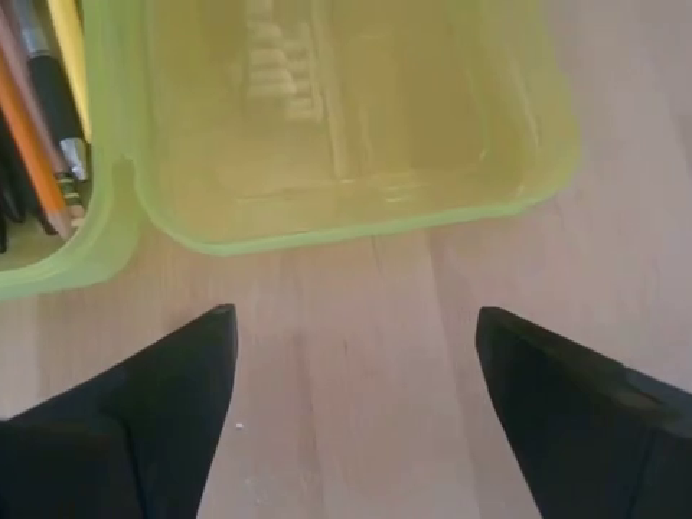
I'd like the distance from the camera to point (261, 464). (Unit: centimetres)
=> 14.7 centimetres.
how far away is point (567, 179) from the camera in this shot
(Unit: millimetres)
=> 166 millimetres.
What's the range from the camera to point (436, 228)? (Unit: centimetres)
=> 16.3 centimetres.
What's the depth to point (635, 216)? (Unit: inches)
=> 6.4 inches.
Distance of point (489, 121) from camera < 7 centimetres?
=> No.
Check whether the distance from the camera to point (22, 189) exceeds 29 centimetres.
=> No.
